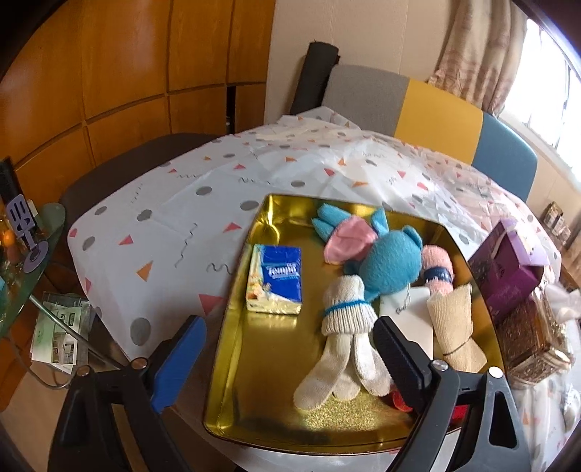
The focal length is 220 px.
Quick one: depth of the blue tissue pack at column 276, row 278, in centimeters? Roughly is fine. About 22 centimeters.
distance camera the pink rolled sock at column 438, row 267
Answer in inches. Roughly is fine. Depth: 9 inches.
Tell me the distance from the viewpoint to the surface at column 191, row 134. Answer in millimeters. Its depth is about 680 millimeters.
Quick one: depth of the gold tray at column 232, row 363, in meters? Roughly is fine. The gold tray at column 232, row 363 sits about 0.18 meters away.
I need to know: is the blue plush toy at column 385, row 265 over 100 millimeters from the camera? yes
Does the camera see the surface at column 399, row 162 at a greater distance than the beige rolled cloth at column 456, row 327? yes
